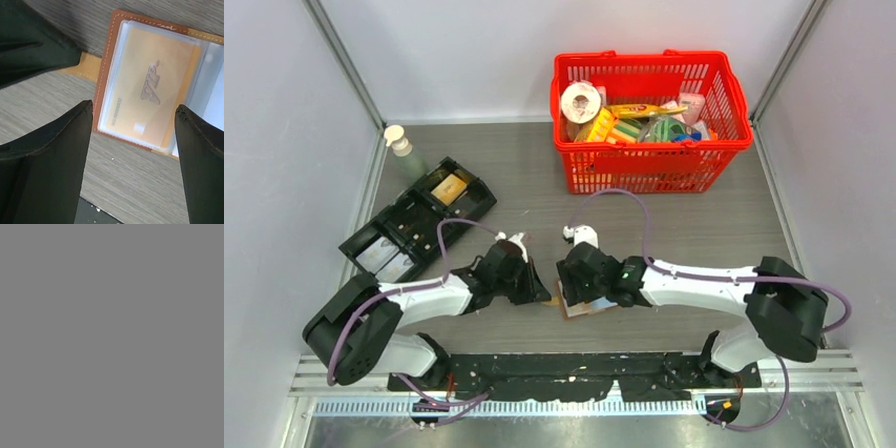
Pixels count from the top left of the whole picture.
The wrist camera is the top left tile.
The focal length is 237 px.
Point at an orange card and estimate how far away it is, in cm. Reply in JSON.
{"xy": [151, 87], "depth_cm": 18.1}
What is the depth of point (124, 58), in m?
0.182
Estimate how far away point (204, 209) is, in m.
0.085
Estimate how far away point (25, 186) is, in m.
0.062
